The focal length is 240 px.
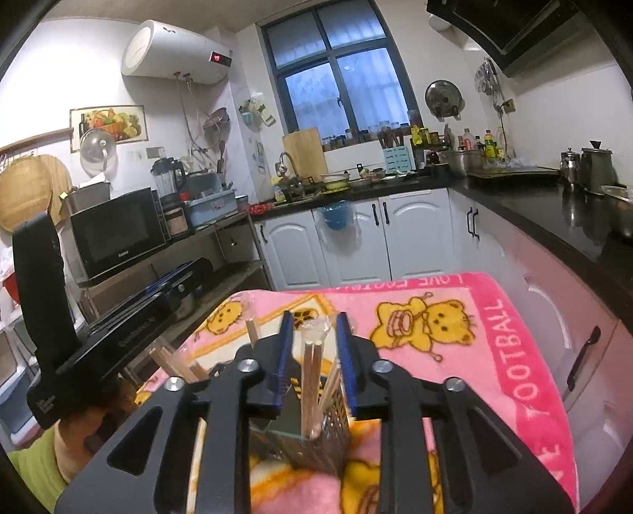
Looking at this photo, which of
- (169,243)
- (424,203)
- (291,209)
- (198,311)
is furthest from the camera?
(291,209)

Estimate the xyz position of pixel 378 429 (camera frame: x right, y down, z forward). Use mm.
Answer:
(85, 224, 254)

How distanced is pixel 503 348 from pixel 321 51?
2398 millimetres

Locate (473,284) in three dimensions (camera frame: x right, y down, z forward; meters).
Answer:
(0.389, 0.060, 0.500)

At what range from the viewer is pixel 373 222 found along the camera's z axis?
1362 millimetres

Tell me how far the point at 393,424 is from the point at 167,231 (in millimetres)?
1168

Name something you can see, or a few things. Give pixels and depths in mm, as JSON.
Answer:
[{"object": "basket", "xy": [336, 419], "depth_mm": 210}]

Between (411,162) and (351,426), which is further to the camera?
(411,162)

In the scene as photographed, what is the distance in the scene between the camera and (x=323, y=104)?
1.785 m

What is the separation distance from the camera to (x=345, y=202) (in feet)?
4.391

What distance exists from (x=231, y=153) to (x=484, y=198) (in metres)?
1.777

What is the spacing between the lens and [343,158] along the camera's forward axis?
5.858ft

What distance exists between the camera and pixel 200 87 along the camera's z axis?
1490 millimetres

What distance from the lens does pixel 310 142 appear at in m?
1.803

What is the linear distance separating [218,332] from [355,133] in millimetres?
1781

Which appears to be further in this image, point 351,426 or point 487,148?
point 487,148

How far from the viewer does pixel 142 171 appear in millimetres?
1159

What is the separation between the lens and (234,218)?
1.420 metres
